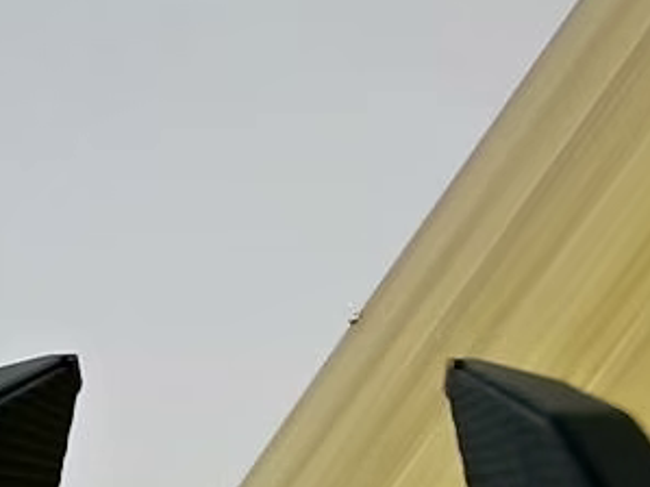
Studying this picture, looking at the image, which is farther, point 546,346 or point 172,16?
point 172,16

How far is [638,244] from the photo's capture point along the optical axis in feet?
1.346

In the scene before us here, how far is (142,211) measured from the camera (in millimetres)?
700

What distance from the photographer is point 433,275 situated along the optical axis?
645 millimetres

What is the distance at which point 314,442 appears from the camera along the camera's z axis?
0.627 m

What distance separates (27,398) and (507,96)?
2.589 ft

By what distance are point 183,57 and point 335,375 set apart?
374 millimetres

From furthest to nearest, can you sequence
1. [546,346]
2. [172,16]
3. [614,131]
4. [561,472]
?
[172,16] → [614,131] → [546,346] → [561,472]

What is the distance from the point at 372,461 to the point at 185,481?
316mm

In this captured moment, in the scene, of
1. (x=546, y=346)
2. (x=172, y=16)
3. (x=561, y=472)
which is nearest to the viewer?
(x=561, y=472)

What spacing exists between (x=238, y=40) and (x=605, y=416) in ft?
2.275

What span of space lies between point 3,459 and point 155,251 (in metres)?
0.654

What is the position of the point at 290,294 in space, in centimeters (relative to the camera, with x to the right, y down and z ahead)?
(-4.0, 5.9, 75.0)

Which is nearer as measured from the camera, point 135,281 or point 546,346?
point 546,346

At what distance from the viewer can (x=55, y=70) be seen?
2.187ft

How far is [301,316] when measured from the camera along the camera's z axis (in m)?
0.755

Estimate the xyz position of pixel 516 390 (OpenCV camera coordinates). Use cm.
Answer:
(2.3, 1.8, 8.2)

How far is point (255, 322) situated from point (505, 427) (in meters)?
0.671

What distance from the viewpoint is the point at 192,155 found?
710 mm

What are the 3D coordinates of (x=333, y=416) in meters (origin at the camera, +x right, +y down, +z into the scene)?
(0.008, 0.168, 0.629)

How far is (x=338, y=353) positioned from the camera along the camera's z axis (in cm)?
74.5

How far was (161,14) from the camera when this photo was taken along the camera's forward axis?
69.2 cm

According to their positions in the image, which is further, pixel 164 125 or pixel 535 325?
pixel 164 125
